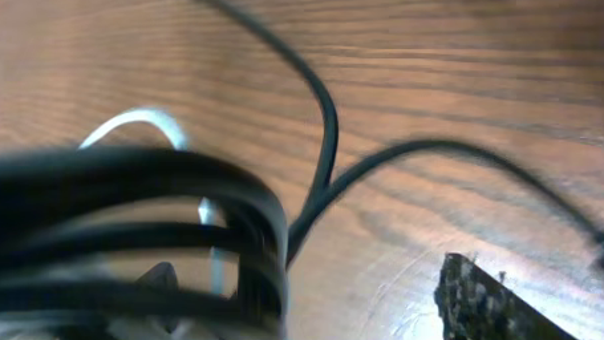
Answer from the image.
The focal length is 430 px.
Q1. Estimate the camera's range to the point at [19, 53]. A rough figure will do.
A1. I'd estimate 0.55 metres.

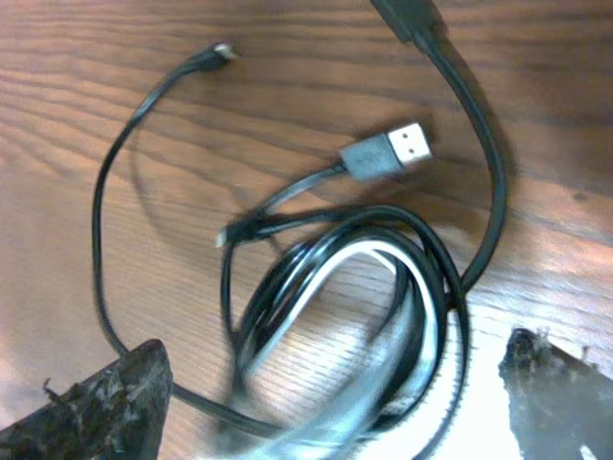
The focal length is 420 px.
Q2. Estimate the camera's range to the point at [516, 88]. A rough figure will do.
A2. I'd estimate 0.14 metres.

